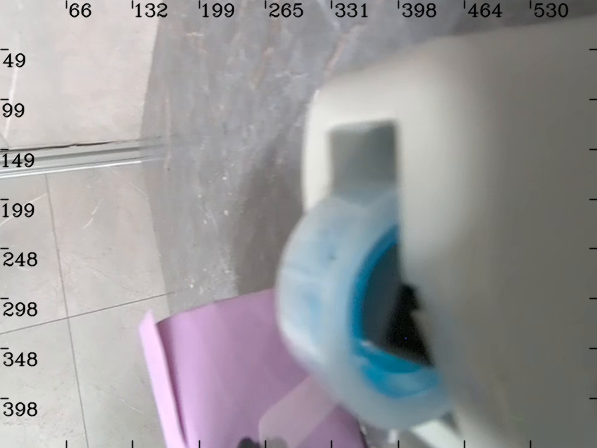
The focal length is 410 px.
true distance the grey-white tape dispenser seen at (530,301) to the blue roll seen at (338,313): 3.0 cm
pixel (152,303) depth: 80.1 cm
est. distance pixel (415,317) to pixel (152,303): 79.9 cm
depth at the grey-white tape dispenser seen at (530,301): 6.8 cm
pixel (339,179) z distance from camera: 9.1 cm
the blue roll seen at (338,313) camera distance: 7.5 cm
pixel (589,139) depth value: 6.8 cm
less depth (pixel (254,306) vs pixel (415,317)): Pixel (415,317)
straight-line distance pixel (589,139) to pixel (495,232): 2.2 cm
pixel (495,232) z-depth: 6.3 cm
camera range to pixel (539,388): 7.4 cm
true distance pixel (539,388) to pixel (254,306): 12.1 cm
